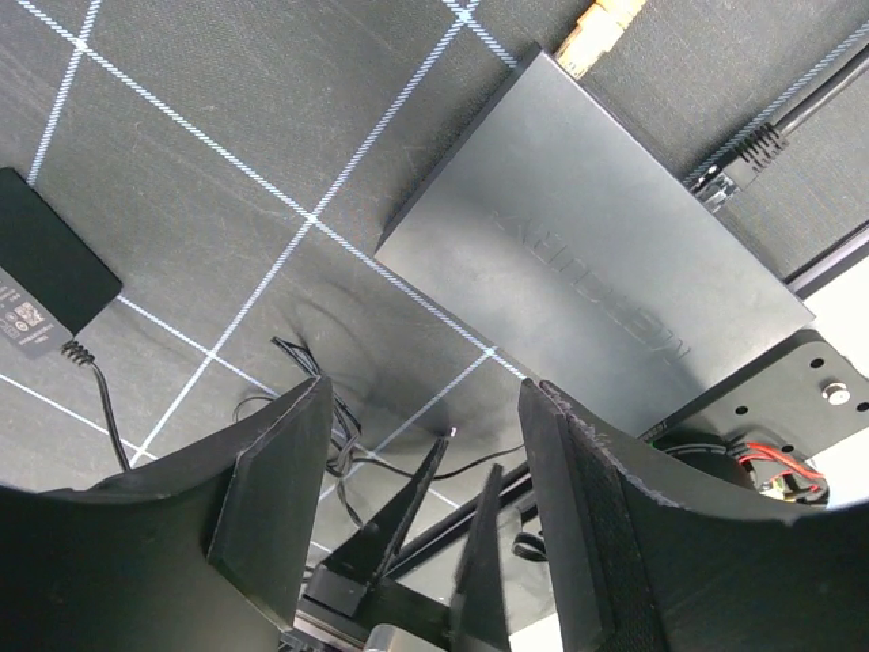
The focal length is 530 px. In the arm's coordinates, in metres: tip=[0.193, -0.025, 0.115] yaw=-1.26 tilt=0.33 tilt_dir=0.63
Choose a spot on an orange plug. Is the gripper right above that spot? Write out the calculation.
Orange plug: at (598, 27)
Where the gripper would land: (451, 263)
Error right in the picture: about 0.047 m
Error up in the picture: about 0.085 m
Picture right, in the arm's axes = (cos(yaw), sin(yaw)) = (cos(-1.26), sin(-1.26)) = (0.306, -0.952)
Picture up, in the arm's axes = (-sin(yaw), cos(yaw)) = (0.952, 0.306)
Move = error right * picture right + error up * picture up = 0.047 * (0.306, -0.952) + 0.085 * (0.952, 0.306) = (0.095, -0.019) m
Target = tip + move = (0.193, -0.025) + (0.095, -0.019) = (0.288, -0.044) m
Length of the move = sqrt(0.095^2 + (-0.019)^2) = 0.097 m
Lined up (within 0.02 m)? 0.097 >= 0.02, so no
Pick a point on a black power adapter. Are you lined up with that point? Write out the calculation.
Black power adapter: at (41, 272)
Where the gripper would land: (451, 263)
Error right in the picture: about -0.179 m
Error up in the picture: about -0.010 m
Picture right, in the arm's axes = (cos(yaw), sin(yaw)) = (cos(-1.26), sin(-1.26)) = (0.306, -0.952)
Picture up, in the arm's axes = (-sin(yaw), cos(yaw)) = (0.952, 0.306)
Move = error right * picture right + error up * picture up = -0.179 * (0.306, -0.952) + (-0.010) * (0.952, 0.306) = (-0.064, 0.167) m
Target = tip + move = (0.193, -0.025) + (-0.064, 0.167) = (0.129, 0.142) m
Length of the move = sqrt((-0.064)^2 + 0.167^2) = 0.179 m
Lined up (within 0.02 m)? 0.179 >= 0.02, so no
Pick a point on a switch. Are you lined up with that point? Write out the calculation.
Switch: at (584, 260)
Where the gripper would land: (451, 263)
Error right in the picture: about 0.054 m
Error up in the picture: about 0.004 m
Picture right, in the arm's axes = (cos(yaw), sin(yaw)) = (cos(-1.26), sin(-1.26)) = (0.306, -0.952)
Picture up, in the arm's axes = (-sin(yaw), cos(yaw)) = (0.952, 0.306)
Move = error right * picture right + error up * picture up = 0.054 * (0.306, -0.952) + 0.004 * (0.952, 0.306) = (0.020, -0.050) m
Target = tip + move = (0.193, -0.025) + (0.020, -0.050) = (0.213, -0.075) m
Length of the move = sqrt(0.020^2 + (-0.050)^2) = 0.054 m
Lined up (within 0.02 m)? 0.054 >= 0.02, so no
